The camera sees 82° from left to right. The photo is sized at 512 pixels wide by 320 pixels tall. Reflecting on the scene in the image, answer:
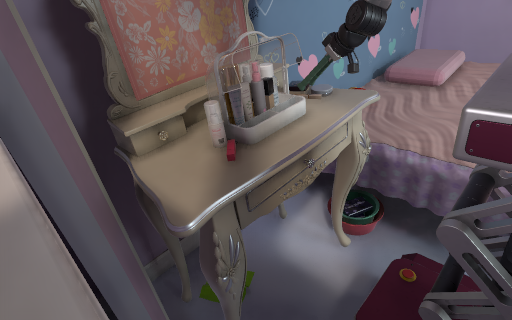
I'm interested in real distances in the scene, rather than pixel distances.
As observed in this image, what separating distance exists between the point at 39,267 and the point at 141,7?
857mm

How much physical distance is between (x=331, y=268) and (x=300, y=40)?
1066mm

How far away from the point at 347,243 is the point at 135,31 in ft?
3.951

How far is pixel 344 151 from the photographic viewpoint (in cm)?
105.4

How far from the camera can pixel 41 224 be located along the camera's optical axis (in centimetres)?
15.9

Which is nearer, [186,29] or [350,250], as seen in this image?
[186,29]

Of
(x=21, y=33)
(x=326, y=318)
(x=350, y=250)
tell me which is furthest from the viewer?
(x=350, y=250)

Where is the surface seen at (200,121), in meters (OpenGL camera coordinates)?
(-0.185, 0.129, -0.986)

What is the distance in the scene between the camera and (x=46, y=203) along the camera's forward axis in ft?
2.161

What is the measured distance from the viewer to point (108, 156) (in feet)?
3.543

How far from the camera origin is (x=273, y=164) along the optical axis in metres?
0.701

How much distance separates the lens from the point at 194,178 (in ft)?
2.275

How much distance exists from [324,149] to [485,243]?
1.484 feet

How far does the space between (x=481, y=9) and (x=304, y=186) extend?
9.077 feet

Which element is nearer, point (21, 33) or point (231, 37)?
point (21, 33)

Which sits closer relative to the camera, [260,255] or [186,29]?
[186,29]

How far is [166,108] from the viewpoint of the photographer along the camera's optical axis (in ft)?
2.882

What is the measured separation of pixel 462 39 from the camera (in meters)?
2.687

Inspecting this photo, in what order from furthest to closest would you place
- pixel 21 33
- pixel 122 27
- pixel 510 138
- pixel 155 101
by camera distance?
pixel 155 101, pixel 122 27, pixel 21 33, pixel 510 138

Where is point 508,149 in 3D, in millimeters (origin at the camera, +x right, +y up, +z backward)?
(307, 13, -358)

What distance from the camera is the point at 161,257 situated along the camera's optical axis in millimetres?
1375

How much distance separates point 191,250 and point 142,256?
0.258m

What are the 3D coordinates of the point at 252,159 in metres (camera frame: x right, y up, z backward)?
(-0.009, 0.001, -0.732)
